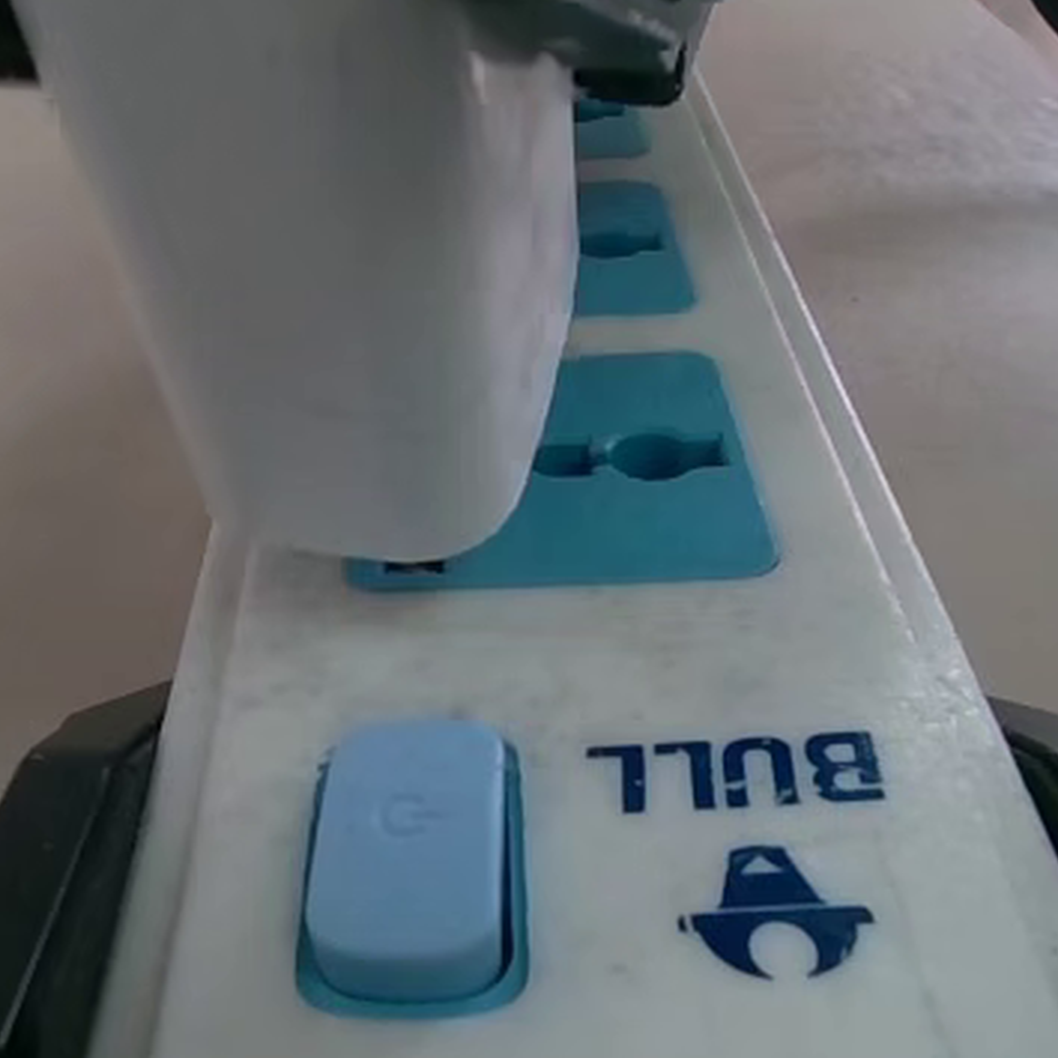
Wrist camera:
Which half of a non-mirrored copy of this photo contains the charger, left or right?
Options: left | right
left
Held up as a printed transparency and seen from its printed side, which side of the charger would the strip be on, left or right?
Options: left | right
right
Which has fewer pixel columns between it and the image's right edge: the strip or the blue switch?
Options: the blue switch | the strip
the strip
